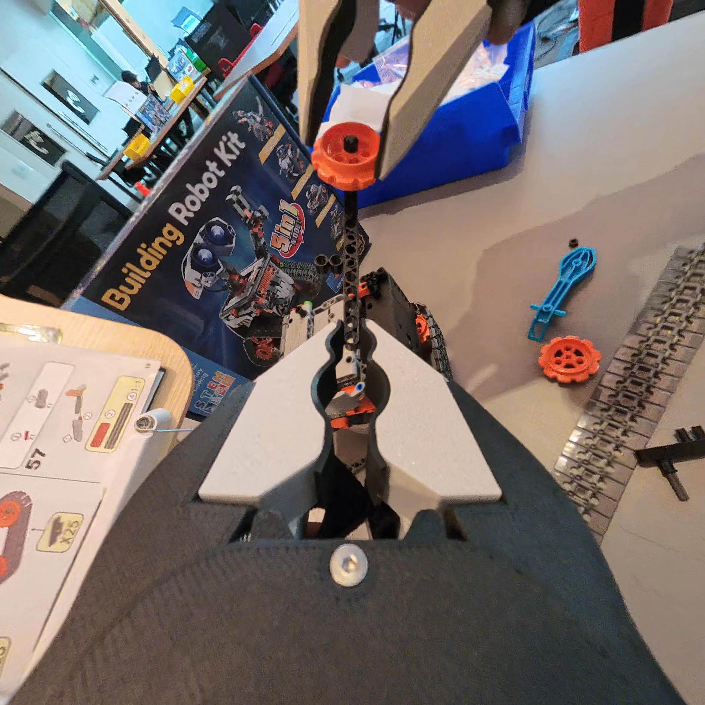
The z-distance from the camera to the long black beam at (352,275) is 15.0 centimeters.
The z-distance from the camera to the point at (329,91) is 14.0 centimeters.
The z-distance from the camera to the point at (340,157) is 15.3 centimeters.
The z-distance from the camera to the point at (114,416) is 20.8 centimeters.
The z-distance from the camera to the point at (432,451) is 7.2 centimeters.
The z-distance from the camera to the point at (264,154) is 31.5 centimeters.
